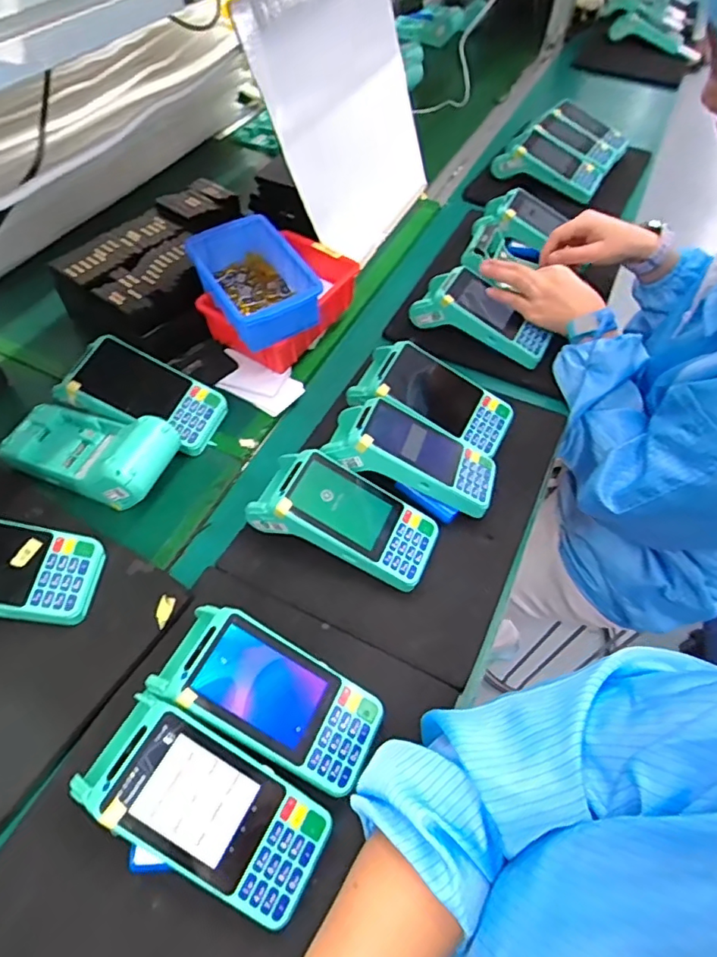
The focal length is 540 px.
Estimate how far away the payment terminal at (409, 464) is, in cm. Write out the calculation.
Endpoints: (337, 422), (494, 485)
Physical size ≈ 17.4 cm
Size in pixels = √((494 - 337)² + (485 - 422)²) = 169 px
Depth = focal length × physical size / size in pixels = 540 × 17.4 / 169 = 55.6 cm
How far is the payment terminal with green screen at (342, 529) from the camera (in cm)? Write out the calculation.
Endpoints: (267, 484), (431, 554)
Physical size ≈ 16.6 cm
Size in pixels = √((431 - 267)² + (554 - 484)²) = 178 px
Depth = focal length × physical size / size in pixels = 540 × 16.6 / 178 = 50.4 cm
